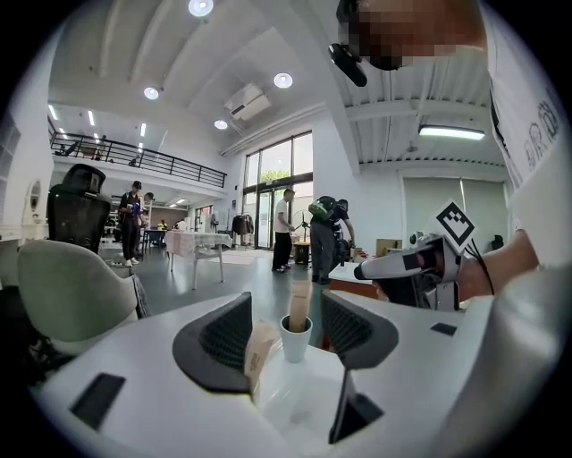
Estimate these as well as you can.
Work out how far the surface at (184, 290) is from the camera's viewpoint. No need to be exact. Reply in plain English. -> Estimated at 1.4 m.
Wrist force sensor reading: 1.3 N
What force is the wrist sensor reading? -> The wrist force sensor reads 1.3 N.
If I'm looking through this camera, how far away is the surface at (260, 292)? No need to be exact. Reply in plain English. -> That's 1.7 m.
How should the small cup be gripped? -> Close the jaws gently around its sides and keep it upright so that what's inside doesn't fall out.
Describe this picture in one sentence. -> A wide fisheye view shows black gripper jaws around a small pale cup on a white table, with several people standing in a large, bright room with a balcony.
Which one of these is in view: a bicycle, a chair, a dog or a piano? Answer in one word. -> Chair
